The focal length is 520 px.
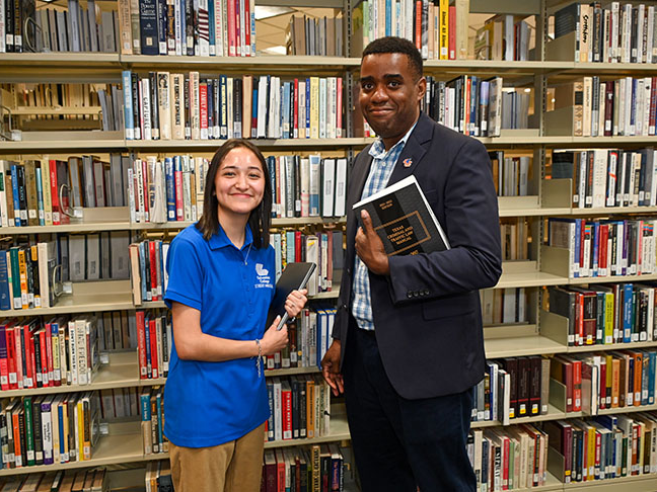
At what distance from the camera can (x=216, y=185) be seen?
1639mm

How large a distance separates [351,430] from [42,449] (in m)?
1.44

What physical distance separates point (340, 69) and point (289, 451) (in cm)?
192

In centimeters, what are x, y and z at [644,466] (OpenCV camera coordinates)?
(168, 117, 279)

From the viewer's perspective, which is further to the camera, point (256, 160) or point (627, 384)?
point (627, 384)

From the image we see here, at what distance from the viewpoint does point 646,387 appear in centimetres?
277

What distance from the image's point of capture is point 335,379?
76.8 inches

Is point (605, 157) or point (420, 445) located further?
point (605, 157)

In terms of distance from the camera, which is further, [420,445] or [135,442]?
[135,442]

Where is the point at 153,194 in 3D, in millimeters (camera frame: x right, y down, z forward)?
(-762, -223, 2266)

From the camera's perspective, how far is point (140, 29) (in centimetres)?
221

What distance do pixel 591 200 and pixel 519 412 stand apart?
113 cm

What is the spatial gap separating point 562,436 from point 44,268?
2650 mm

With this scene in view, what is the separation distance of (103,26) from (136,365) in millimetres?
1633

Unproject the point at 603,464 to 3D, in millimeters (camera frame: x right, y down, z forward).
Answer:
(1443, 1145, 2749)

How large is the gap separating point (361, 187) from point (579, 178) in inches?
54.6

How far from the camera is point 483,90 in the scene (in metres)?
2.48

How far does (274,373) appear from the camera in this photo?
7.97 ft

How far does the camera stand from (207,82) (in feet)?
7.54

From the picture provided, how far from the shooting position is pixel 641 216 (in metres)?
2.89

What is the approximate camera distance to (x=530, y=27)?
2.76 meters
